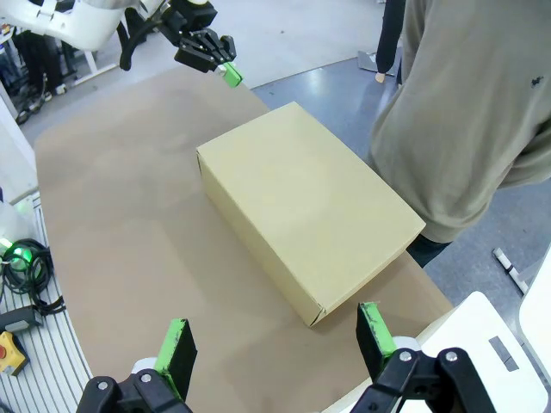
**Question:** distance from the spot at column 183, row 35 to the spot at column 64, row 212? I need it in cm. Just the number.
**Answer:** 47.9

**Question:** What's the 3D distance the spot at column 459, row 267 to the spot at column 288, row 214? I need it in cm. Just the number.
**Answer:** 122.1

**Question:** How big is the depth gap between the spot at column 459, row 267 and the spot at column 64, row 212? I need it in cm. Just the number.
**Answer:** 65.3

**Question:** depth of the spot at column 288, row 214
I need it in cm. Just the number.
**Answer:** 42.9

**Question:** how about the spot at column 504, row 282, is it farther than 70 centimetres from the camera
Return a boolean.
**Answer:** True

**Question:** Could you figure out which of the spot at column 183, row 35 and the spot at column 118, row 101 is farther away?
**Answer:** spot at column 118, row 101

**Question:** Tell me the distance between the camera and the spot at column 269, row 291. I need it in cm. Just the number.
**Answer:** 48.7

